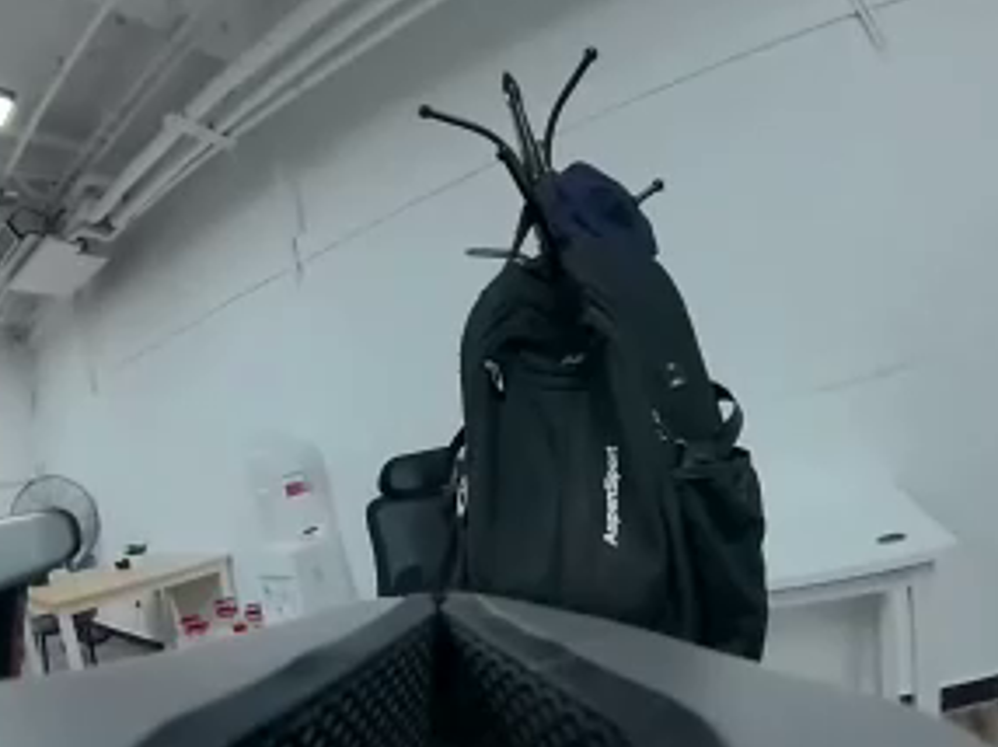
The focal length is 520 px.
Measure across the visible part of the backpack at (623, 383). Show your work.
Actual size ≈ 29.4 cm
Endpoints: (460, 376), (722, 388)
Apparent size = sqrt((722 - 460)^2 + (388 - 376)^2) = 262 px
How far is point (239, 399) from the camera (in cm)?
266.7
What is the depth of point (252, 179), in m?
2.686
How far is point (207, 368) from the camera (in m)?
2.845
